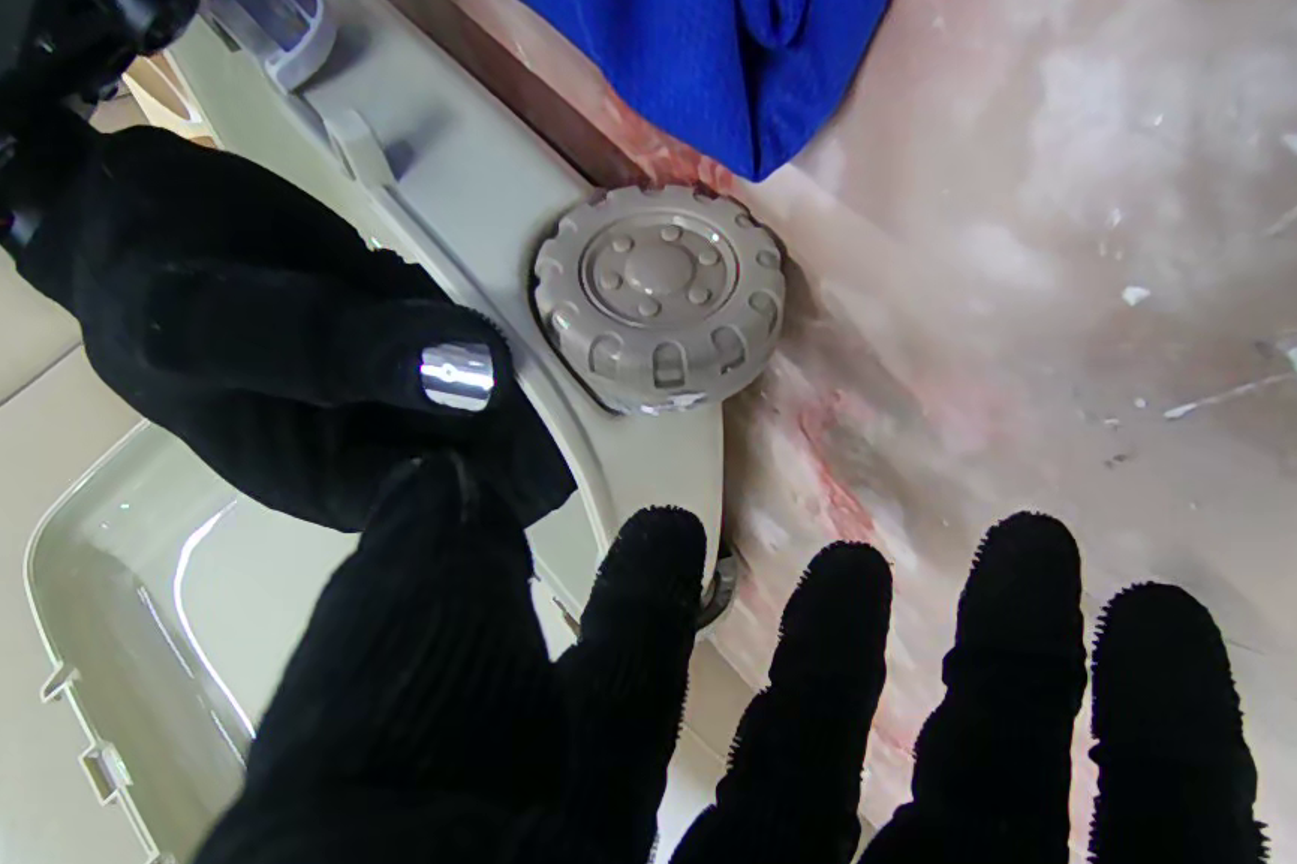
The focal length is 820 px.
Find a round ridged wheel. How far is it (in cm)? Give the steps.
Location: (658, 297)
Edge pixels: (532, 304), (785, 296)
Apparent span = √((785 - 532)² + (304 - 296)²) = 253 px
Real span ≈ 5.6 cm
Distance = focal length × real span / apparent span = 820 × 5.6 / 253 = 18.2 cm
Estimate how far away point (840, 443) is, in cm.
22.4
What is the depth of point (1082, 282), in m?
0.135
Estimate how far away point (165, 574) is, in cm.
50.8
